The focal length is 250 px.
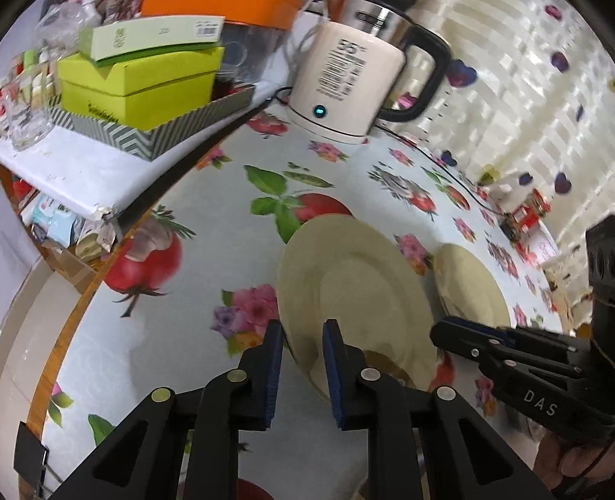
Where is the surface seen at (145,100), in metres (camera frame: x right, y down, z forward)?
(-0.170, -0.163, 0.189)

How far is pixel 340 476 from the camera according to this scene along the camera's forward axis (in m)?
0.11

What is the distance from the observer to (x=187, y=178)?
0.668ft

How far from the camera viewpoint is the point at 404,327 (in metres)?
0.16

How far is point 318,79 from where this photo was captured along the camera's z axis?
0.29 m

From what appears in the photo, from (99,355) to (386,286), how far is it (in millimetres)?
197

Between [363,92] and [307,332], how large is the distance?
1.068 feet

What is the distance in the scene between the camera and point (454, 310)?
203mm

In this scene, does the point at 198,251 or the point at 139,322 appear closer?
the point at 139,322

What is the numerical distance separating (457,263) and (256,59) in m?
0.49

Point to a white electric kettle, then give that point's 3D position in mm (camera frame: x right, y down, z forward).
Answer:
(346, 81), at (55, -230, 282)

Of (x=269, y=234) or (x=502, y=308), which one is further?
(x=502, y=308)

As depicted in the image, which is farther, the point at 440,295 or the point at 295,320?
the point at 440,295

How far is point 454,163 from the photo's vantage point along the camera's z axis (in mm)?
510

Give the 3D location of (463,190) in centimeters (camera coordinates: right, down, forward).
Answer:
(35.2, -13.8, 47.3)

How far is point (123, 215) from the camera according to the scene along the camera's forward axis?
18.5cm

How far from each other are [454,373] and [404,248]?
0.450ft

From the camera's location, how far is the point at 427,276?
0.24 metres
